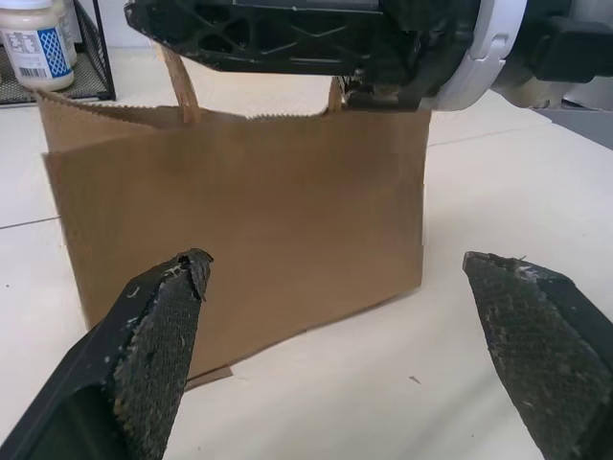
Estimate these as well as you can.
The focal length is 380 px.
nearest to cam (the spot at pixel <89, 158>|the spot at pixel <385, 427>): spot at pixel <89, 158>
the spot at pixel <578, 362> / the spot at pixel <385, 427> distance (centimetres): 15.8
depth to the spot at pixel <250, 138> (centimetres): 16.2
